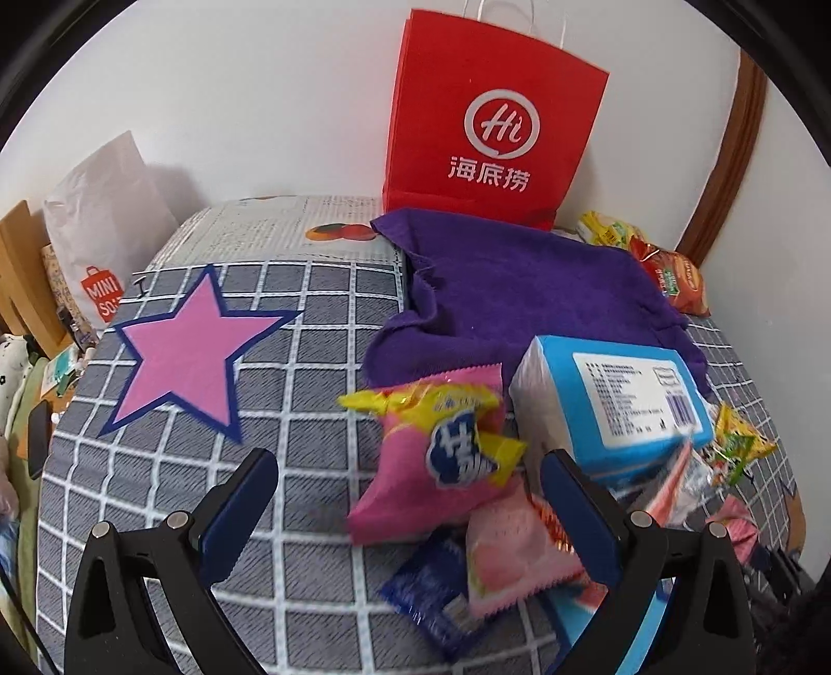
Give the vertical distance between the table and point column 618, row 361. 2.3 in
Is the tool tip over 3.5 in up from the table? No
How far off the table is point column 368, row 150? 2.8 in
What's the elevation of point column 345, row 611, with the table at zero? 0.0 in
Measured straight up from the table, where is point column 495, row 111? 6.5 in
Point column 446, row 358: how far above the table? 1.0 in
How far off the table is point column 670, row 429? 2.2 in
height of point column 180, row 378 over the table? 0.0 in
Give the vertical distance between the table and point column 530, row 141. 5.6 in
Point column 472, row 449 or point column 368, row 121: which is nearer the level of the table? Point column 472, row 449
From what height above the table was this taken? 6.9 in
